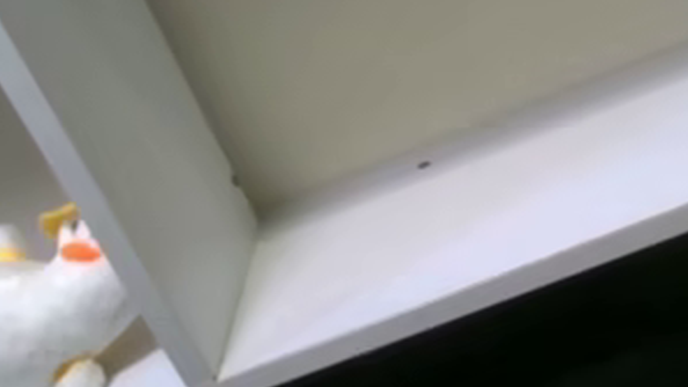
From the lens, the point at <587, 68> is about 45.6 centimetres away.
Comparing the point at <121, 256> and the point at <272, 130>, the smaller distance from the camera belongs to the point at <121, 256>.
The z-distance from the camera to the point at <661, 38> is 44.9 centimetres.
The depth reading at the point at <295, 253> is 41.4 centimetres.
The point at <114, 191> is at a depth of 30.8 centimetres.
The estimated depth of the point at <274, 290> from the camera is 38.1 centimetres.
